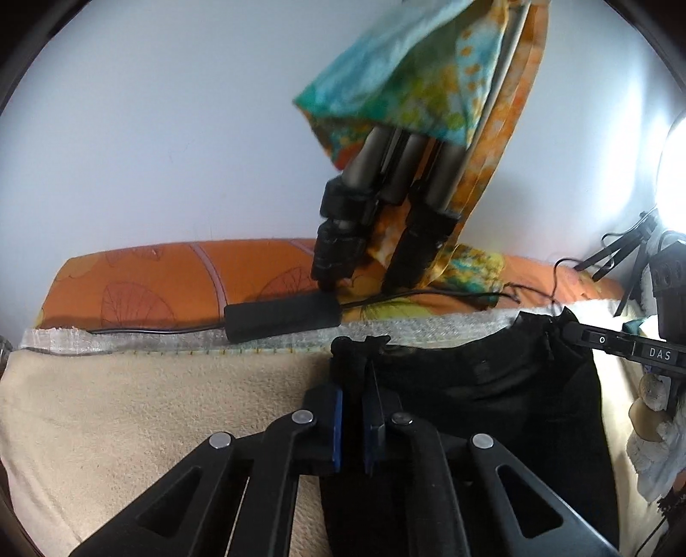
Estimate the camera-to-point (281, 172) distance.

approx. 18 centimeters

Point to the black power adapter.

(282, 316)

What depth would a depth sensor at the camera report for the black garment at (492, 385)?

approx. 15 centimeters

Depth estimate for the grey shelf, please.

not in this picture

